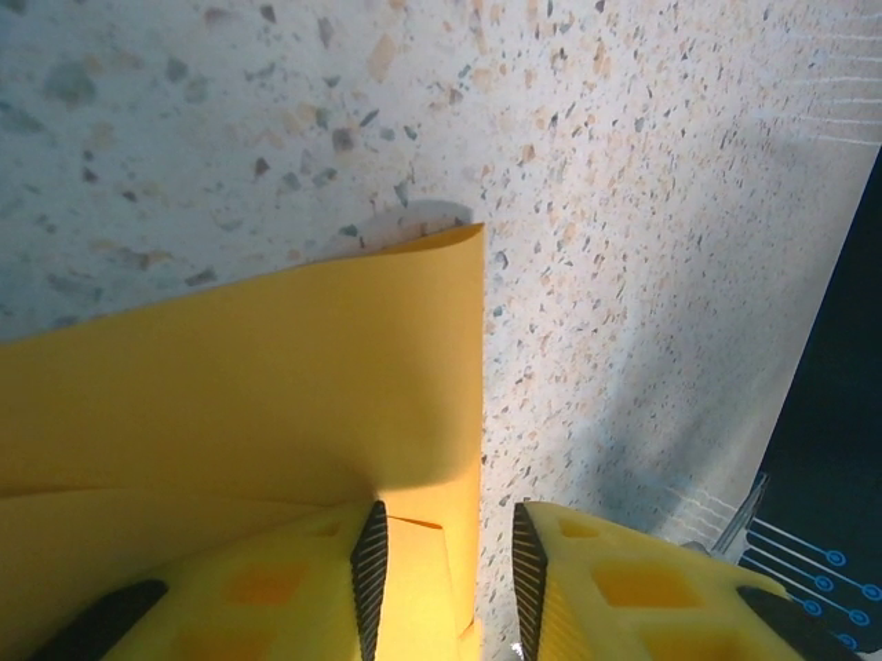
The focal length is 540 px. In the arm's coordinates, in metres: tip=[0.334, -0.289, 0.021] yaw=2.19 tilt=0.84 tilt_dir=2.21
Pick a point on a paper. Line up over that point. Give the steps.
Paper: pixel (276, 384)
Spot straight below the gripper: (416, 504)
Error right in the image ~ -0.022 m
Error up in the image ~ 0.035 m
Image right, in the arm's axes = (cos(yaw), sin(yaw)) = (cos(2.19), sin(2.19)) = (-0.580, 0.814)
Image up, in the arm's axes = (-sin(yaw), cos(yaw)) = (-0.814, -0.580)
Move = error right * image right + error up * image up = -0.022 * (-0.580, 0.814) + 0.035 * (-0.814, -0.580) = (-0.016, -0.038) m
Target = tip + move = (0.334, -0.289) + (-0.016, -0.038) = (0.318, -0.327) m
Length of the move = sqrt((-0.016)**2 + (-0.038)**2) = 0.041 m
Lined up to begin with (within 0.02 m)? 0.041 >= 0.02, so no
